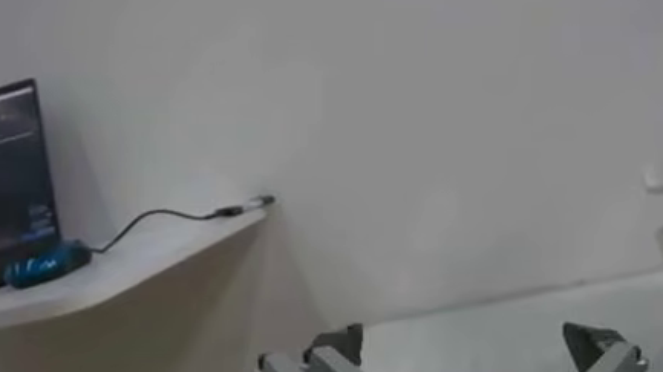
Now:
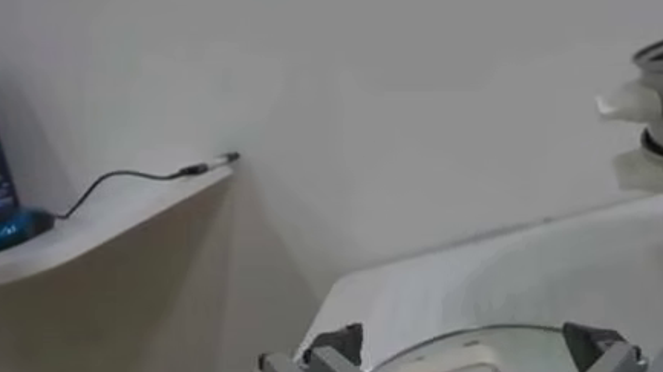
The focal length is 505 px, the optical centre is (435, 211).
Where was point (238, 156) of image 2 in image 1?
[272, 200]
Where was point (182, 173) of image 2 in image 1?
[218, 214]
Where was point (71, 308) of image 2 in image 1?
[96, 339]
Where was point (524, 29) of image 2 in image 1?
[565, 91]
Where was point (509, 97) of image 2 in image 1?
[546, 156]
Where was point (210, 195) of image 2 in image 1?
[243, 237]
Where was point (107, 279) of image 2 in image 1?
[135, 313]
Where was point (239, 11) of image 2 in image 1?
[287, 61]
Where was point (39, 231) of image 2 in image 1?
[76, 266]
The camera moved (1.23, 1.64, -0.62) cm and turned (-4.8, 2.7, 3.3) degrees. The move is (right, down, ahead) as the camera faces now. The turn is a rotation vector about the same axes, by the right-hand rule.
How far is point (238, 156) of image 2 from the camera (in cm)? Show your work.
In image 1: (272, 200)
Lens distortion: small
Corrected for the turn = (272, 200) rotated by (4.8, -2.7, -3.3) degrees = (243, 167)
Disparity in y = 167 − 156 = 11 px
Pixels from centre = 167 − 211 = -44 px
Depth = (focal length × move down − pixels from centre × move ahead) / disparity = (505 × 1.64 − (-44) × (-0.62)) / 11 = (828.2 − 27.28) / 11 = 800.92 / 11 = 72.8 cm
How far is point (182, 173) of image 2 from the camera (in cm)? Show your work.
In image 1: (218, 214)
Lens distortion: small
Corrected for the turn = (218, 214) rotated by (4.8, -2.7, -3.3) degrees = (188, 185)
Disparity in y = 185 − 173 = 12 px
Pixels from centre = 185 − 211 = -26 px
Depth = (focal length × move down − pixels from centre × move ahead) / disparity = (505 × 1.64 − (-26) × (-0.62)) / 12 = (828.2 − 16.12) / 12 = 812.08 / 12 = 67.7 cm
